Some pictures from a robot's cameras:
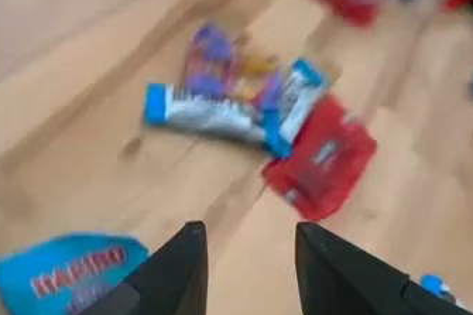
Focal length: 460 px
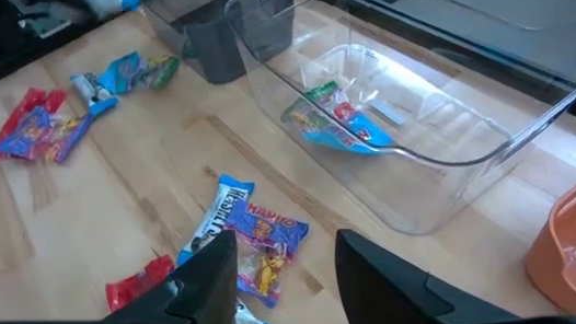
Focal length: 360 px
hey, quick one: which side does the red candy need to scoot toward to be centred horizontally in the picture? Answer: Right
